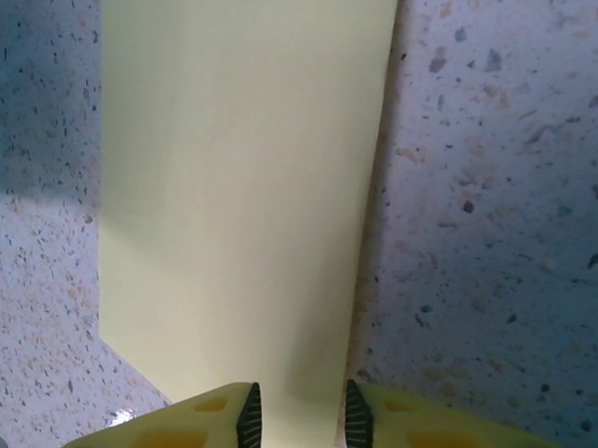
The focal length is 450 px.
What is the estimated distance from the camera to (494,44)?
77mm

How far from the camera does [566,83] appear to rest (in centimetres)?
7.2

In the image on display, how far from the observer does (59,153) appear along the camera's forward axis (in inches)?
6.22

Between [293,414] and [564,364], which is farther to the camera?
[293,414]

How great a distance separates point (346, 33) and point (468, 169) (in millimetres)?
37

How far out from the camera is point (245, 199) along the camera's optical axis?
0.110 metres

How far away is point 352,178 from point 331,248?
0.016 meters

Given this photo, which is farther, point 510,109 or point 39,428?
point 39,428

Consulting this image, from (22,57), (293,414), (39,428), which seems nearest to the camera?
(293,414)

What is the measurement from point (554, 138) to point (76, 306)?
161 mm

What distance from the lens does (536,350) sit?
0.079 meters

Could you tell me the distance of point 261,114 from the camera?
105 mm

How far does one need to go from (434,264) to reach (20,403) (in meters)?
0.209

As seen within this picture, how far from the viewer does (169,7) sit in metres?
0.119

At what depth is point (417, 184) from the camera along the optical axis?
8.8cm

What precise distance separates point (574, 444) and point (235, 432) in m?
0.060

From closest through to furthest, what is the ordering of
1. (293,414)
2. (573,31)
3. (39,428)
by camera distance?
(573,31)
(293,414)
(39,428)

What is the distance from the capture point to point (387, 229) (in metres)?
0.092

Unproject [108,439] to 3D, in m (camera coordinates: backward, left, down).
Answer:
(-0.065, 0.029, 0.033)

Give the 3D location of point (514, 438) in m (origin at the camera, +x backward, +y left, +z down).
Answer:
(-0.065, -0.032, 0.032)

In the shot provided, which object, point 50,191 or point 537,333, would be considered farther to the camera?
point 50,191

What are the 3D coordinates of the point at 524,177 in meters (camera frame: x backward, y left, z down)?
(-0.077, -0.039, -0.008)

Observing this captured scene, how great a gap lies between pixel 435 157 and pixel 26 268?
0.567ft
